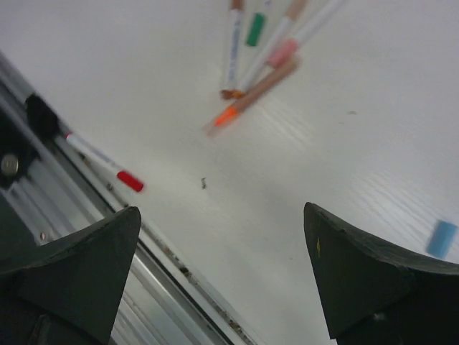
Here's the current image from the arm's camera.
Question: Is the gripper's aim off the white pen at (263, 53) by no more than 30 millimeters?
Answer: no

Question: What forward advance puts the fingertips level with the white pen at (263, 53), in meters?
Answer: Only counting the approach direction, the white pen at (263, 53) is forward of the fingertip plane by 0.19 meters.

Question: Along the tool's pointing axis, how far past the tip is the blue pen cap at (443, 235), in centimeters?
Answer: The approach depth from the fingertips to the blue pen cap at (443, 235) is about 3 centimeters.

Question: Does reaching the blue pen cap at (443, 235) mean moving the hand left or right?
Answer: To center on the blue pen cap at (443, 235), the arm must translate right.

